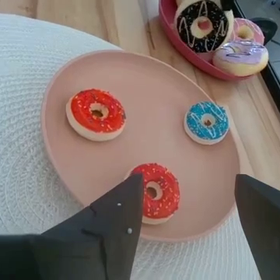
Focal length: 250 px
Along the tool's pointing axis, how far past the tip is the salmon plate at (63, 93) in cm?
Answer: 11.2cm
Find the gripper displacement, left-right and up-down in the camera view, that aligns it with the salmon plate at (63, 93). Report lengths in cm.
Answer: 9.8cm to the left and 2.1cm up
